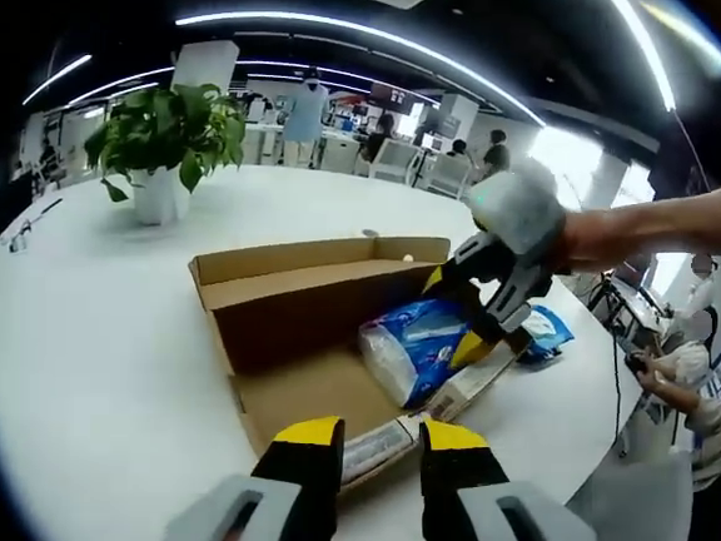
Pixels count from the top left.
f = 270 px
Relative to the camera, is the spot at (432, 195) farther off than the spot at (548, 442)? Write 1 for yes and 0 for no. 1
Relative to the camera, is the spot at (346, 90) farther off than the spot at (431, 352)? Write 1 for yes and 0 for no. 1
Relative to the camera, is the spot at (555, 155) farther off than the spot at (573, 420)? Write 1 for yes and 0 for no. 1
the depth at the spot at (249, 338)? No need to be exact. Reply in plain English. Approximately 215 mm.
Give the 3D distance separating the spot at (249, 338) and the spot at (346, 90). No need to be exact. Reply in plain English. Around 6668 mm.
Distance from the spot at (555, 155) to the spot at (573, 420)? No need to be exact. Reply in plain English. Somewhere around 5096 mm.
